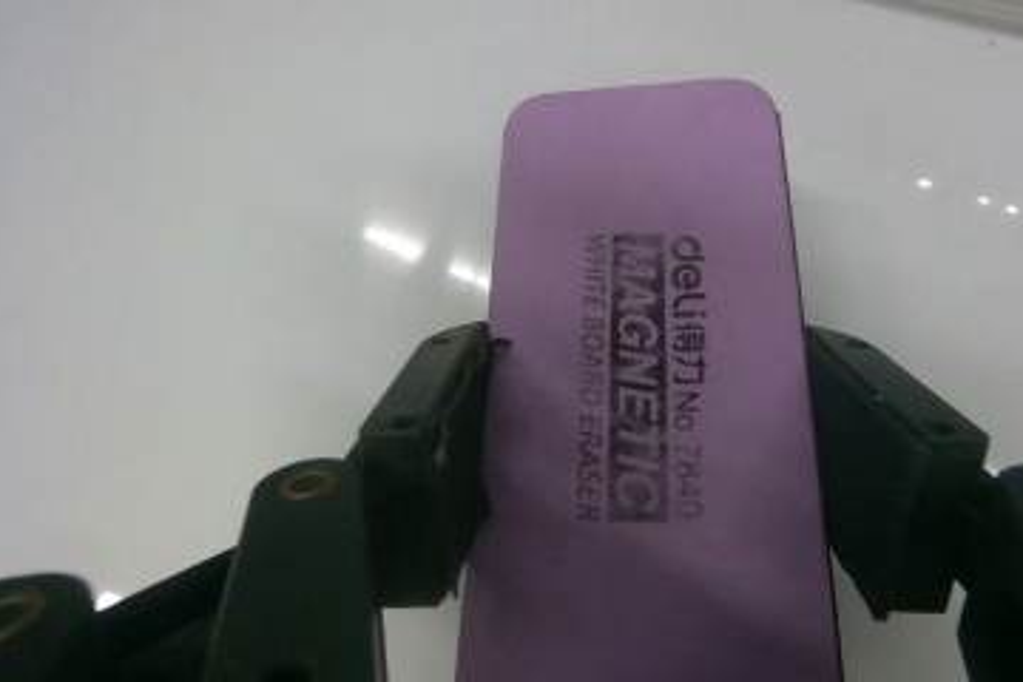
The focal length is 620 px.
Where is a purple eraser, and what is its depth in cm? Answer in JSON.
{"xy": [649, 575], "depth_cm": 7.7}
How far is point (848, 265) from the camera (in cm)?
14.7
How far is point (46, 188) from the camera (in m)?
0.170
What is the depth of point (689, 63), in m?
0.174
